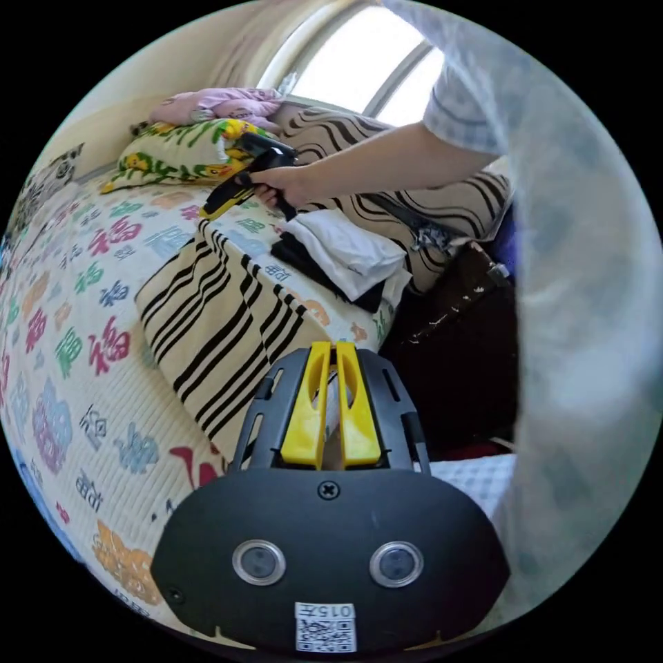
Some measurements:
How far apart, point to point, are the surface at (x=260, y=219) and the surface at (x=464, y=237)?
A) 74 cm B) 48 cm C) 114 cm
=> A
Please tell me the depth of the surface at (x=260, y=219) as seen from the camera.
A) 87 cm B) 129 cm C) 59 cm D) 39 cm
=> C
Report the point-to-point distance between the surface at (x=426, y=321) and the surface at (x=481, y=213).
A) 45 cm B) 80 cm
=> A
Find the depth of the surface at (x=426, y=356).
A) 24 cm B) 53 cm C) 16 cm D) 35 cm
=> B
